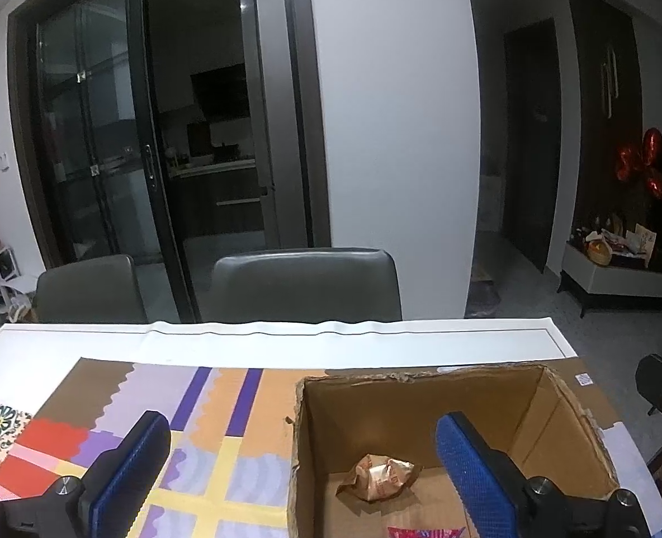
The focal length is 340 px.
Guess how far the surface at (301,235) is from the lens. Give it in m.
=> I'd say 1.462 metres.
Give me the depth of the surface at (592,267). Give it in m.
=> Its depth is about 1.702 metres.
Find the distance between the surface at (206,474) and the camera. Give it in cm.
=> About 32.5 centimetres from the camera.
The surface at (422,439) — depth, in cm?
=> I'd estimate 29.6 centimetres.
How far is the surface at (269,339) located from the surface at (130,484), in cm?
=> About 52.5 centimetres.
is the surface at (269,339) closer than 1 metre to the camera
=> yes
